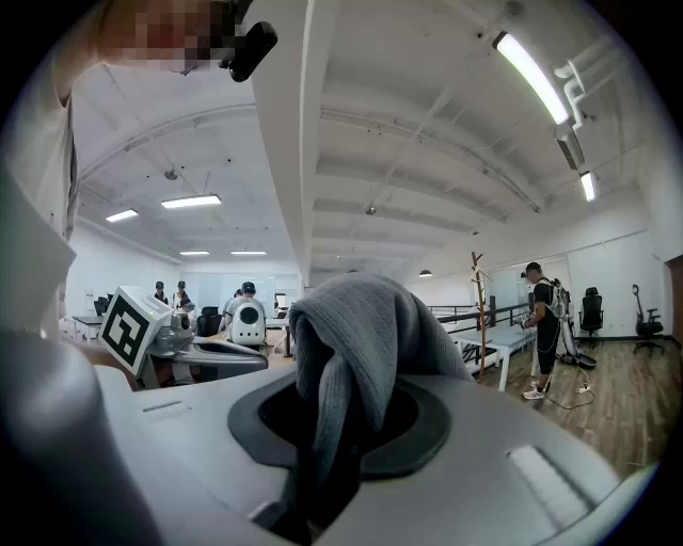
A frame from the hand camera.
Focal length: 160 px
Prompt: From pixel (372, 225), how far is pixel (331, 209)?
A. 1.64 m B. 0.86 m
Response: A. 1.64 m

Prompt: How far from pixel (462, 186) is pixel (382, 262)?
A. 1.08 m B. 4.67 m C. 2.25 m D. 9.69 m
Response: B. 4.67 m

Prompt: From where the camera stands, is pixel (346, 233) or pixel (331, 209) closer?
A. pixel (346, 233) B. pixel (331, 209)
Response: B. pixel (331, 209)

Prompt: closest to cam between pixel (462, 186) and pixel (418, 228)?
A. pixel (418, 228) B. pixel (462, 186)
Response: B. pixel (462, 186)

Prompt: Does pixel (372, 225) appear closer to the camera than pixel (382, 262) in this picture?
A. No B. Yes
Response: B. Yes

